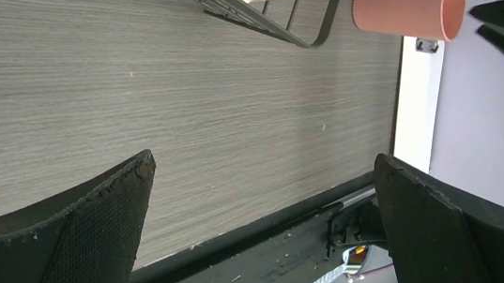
Which side of centre, left or right, is the only one the pink cup is present in? Answer: right
If I slice the image with a vertical cut through the gripper, which piece, left or right, would contain the pink cup? Answer: right
